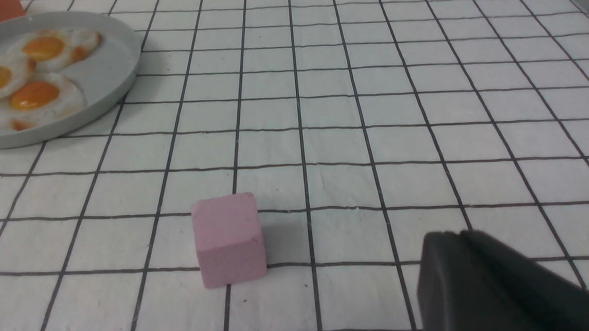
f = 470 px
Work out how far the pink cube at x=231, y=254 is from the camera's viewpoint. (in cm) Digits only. 24.1
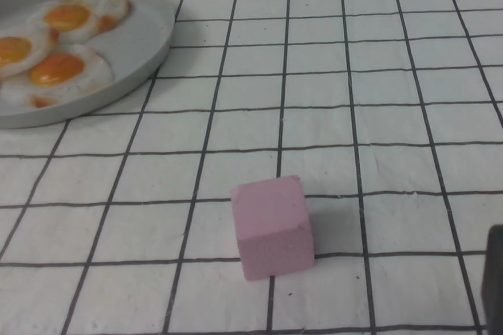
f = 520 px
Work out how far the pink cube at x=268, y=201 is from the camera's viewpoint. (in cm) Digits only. 25.0
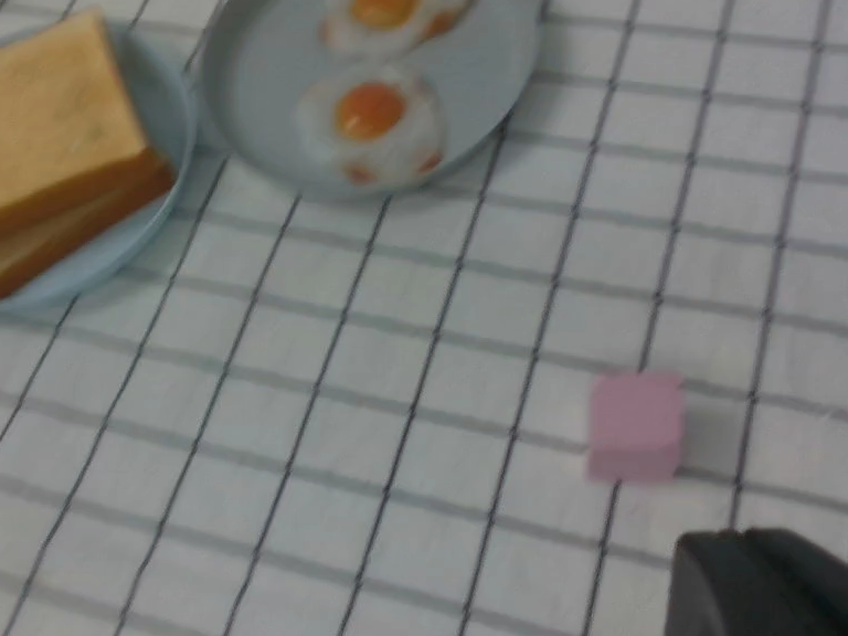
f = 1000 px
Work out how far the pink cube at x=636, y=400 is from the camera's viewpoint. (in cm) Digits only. 41.1
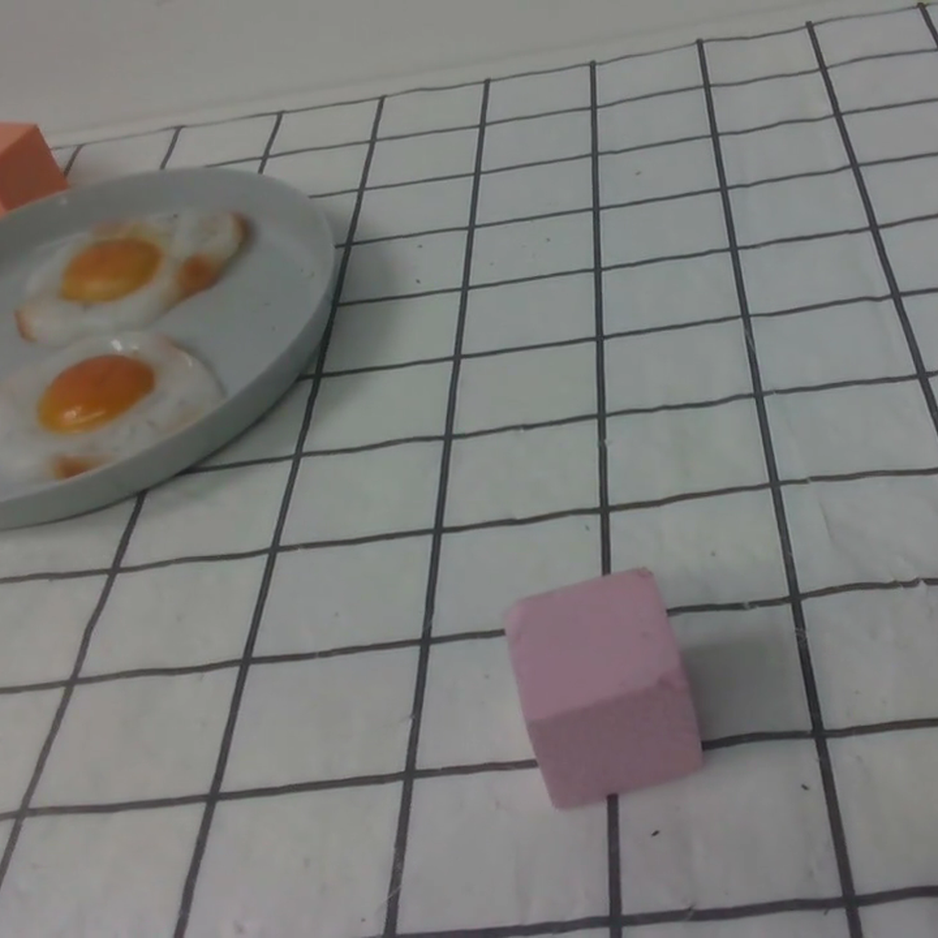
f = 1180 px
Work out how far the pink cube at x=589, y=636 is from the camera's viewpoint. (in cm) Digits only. 25.2
